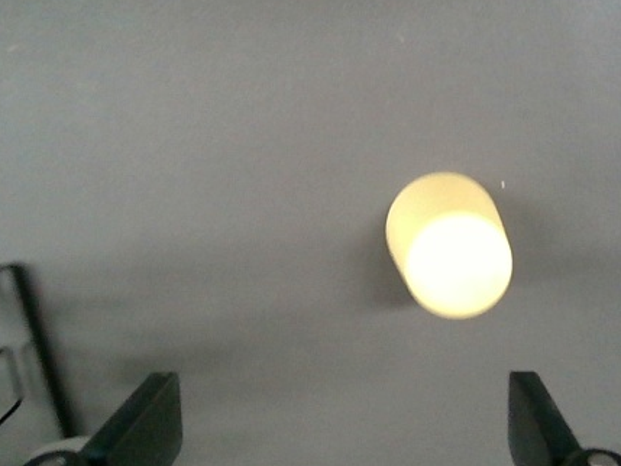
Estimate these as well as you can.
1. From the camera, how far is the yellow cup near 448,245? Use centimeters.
The yellow cup near 448,245 appears at a camera distance of 28.7 centimeters.
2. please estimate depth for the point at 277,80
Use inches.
The estimated depth of the point at 277,80 from the camera is 14.1 inches.
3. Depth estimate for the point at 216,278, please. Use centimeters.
Along the camera's viewing axis, the point at 216,278 is 39.6 centimeters out.
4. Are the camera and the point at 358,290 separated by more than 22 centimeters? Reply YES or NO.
YES
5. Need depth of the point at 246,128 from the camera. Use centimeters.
The z-distance from the camera to the point at 246,128 is 36.8 centimeters.
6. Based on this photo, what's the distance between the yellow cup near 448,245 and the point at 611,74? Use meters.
The distance separating the yellow cup near 448,245 and the point at 611,74 is roughly 0.171 meters.
